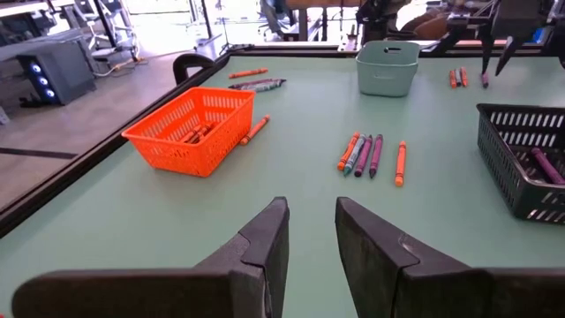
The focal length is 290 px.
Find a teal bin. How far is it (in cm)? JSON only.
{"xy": [381, 56], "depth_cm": 57.9}
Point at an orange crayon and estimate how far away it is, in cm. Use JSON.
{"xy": [356, 135], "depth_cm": 38.3}
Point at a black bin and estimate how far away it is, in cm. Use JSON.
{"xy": [518, 127], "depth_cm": 35.9}
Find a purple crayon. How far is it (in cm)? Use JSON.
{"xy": [552, 172], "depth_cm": 31.7}
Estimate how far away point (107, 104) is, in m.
2.195
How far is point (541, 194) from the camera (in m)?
0.247
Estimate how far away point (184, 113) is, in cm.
42.8
